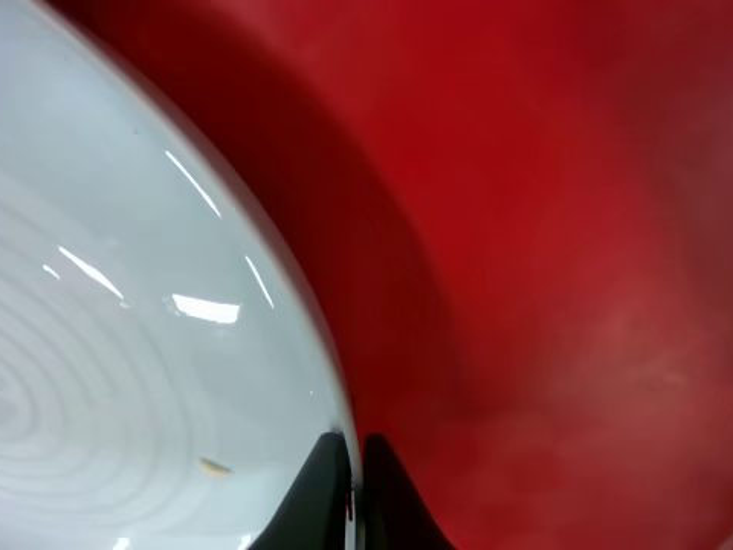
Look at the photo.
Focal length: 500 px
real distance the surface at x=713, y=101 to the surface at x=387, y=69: 0.045 metres
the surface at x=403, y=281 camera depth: 0.086 metres
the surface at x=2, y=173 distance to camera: 0.077 metres
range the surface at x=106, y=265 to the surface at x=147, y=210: 0.014 metres
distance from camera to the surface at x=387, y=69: 0.070 metres
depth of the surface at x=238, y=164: 0.076 metres
